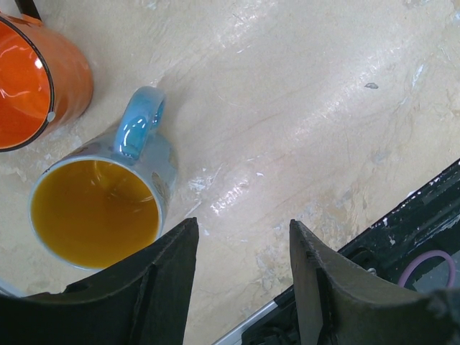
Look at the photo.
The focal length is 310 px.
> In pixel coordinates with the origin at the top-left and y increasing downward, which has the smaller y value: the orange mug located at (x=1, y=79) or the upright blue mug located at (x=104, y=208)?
the orange mug
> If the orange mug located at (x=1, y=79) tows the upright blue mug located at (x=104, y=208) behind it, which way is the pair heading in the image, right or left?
left
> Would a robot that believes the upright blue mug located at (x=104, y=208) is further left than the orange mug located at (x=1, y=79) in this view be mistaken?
yes
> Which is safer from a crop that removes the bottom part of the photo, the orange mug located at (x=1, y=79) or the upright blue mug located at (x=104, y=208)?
the orange mug
